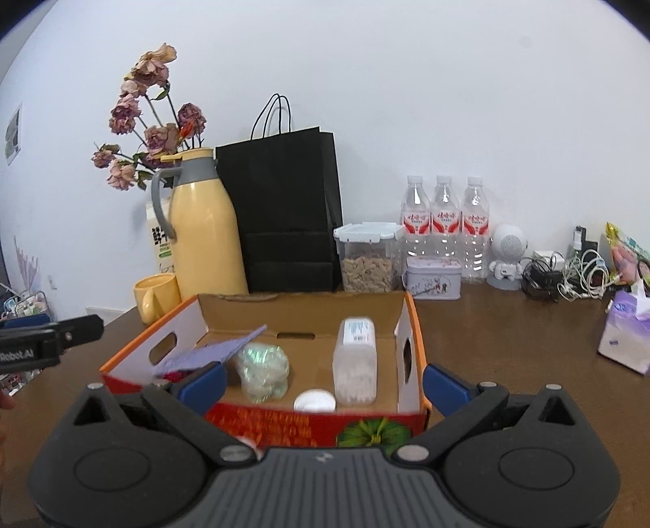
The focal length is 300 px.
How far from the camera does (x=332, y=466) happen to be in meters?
0.053

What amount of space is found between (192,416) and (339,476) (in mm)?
42

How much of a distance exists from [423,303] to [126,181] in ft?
2.229

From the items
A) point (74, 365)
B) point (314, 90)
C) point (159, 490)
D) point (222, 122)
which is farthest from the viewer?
point (222, 122)

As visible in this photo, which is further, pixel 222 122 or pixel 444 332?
pixel 222 122

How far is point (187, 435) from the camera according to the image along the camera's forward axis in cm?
6.1

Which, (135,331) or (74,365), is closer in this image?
(74,365)

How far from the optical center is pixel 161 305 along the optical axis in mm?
520

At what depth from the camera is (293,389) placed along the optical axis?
340 mm

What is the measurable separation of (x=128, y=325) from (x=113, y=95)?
0.850 metres

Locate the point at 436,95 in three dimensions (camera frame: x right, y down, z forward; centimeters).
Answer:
(23.5, -41.8, 50.8)

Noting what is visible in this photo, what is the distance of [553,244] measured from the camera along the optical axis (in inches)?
21.67

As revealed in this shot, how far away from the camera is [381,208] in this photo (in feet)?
2.099

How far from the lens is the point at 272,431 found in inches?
8.84

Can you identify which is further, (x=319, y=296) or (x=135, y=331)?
(x=135, y=331)

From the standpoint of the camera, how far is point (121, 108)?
418mm

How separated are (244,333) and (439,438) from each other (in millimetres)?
435

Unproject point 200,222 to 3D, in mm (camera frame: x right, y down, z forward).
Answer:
(-221, -126, 495)

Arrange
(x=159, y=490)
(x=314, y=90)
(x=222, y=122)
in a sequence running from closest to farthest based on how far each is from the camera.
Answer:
(x=159, y=490)
(x=314, y=90)
(x=222, y=122)

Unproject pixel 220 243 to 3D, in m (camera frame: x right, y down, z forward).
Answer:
(-0.192, -0.092, 0.525)

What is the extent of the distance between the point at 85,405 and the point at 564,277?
73.1cm

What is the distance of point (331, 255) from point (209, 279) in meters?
0.238

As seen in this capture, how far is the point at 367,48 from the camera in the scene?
50.0 centimetres
